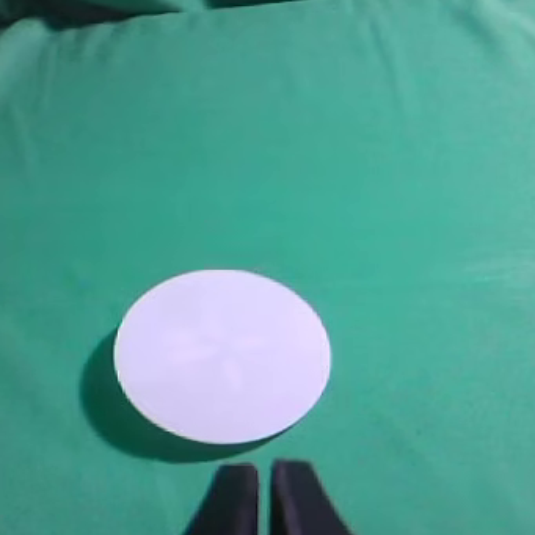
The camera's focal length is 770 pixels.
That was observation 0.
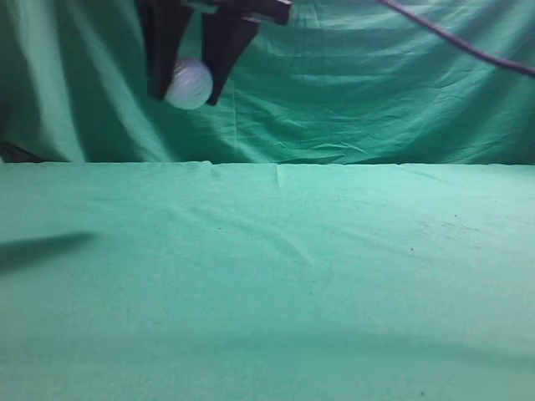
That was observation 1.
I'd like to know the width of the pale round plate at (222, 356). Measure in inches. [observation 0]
4.7

